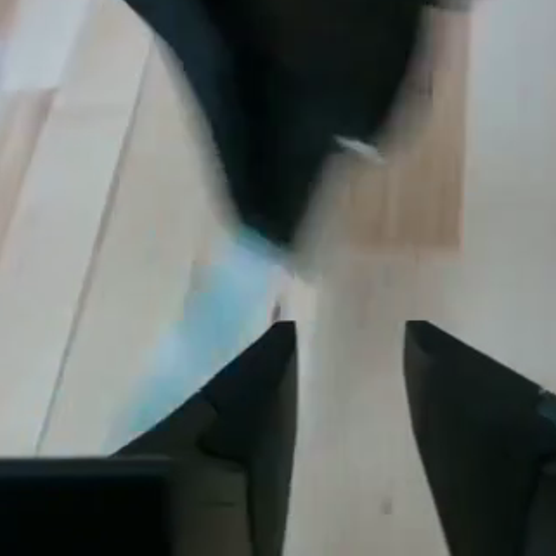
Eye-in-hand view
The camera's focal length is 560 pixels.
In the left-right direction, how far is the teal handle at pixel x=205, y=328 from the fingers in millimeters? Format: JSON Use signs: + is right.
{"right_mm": -42}
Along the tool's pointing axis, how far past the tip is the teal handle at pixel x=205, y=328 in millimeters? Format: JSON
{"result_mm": 70}
